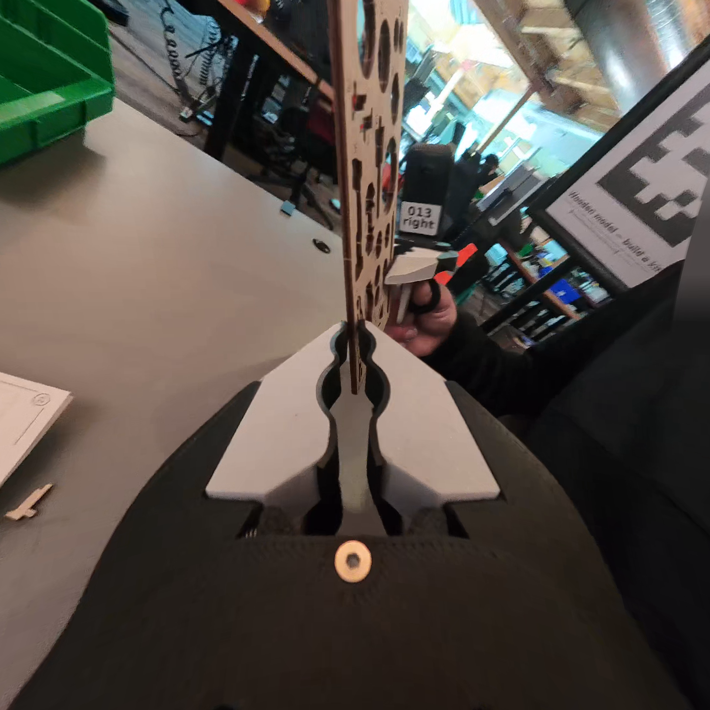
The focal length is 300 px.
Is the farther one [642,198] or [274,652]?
[642,198]

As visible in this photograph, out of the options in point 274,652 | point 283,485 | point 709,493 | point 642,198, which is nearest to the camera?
point 274,652

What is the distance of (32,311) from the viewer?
19.1 centimetres

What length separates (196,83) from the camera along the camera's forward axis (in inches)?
93.09

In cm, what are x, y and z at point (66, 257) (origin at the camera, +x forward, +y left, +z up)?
(22.5, 21.8, 7.4)

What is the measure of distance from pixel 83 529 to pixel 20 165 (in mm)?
303

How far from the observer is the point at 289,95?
161.2 centimetres

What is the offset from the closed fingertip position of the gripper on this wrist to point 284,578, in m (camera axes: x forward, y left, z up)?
(-0.105, 0.011, -0.051)

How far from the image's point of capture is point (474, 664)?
39 mm

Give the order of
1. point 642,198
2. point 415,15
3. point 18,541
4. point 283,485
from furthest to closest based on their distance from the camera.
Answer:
point 415,15 > point 642,198 > point 18,541 > point 283,485

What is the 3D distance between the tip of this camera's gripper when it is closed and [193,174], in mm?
396

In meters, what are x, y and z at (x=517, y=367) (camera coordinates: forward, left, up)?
(0.414, -0.227, -0.017)

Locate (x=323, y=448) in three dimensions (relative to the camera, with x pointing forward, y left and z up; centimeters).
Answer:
(7.3, 0.8, -2.3)

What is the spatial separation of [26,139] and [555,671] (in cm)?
39.1

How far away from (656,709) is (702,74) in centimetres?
69.8

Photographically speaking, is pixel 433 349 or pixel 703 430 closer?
pixel 703 430

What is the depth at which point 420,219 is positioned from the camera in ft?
1.006

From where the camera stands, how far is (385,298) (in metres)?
0.207

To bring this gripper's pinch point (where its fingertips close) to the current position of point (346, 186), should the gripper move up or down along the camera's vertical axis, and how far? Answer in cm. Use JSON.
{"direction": "up", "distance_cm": 4.4}

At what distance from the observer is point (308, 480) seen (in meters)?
0.068

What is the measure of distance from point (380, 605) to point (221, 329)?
265mm

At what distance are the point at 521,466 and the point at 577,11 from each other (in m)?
4.882

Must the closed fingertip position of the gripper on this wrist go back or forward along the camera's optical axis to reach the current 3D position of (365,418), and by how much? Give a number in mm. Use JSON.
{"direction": "forward", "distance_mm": 161}

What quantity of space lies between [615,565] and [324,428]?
0.224m

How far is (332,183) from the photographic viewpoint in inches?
126.68

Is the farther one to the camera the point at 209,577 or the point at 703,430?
the point at 703,430

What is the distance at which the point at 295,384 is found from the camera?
0.094 metres
